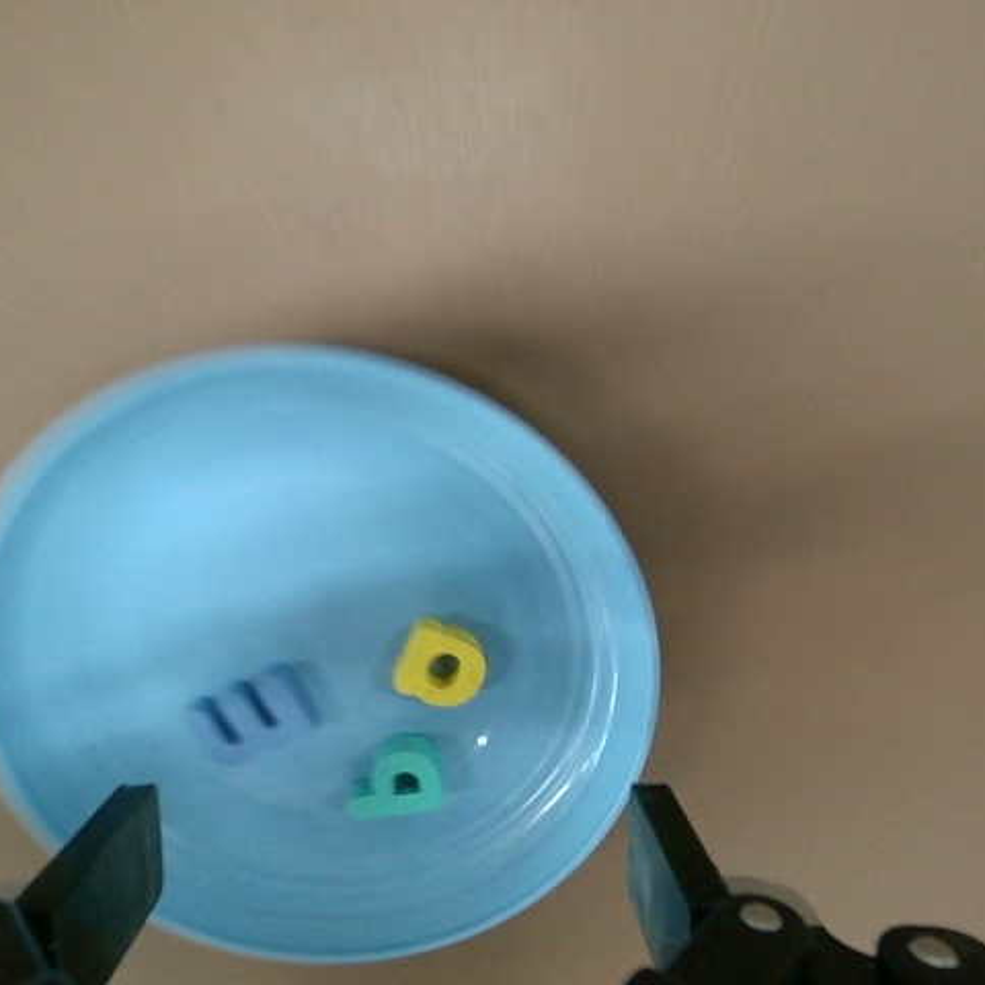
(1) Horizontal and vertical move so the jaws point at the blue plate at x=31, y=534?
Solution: Left: 10.5 centimetres / up: 4.8 centimetres.
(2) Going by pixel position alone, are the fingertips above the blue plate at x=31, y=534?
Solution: No.
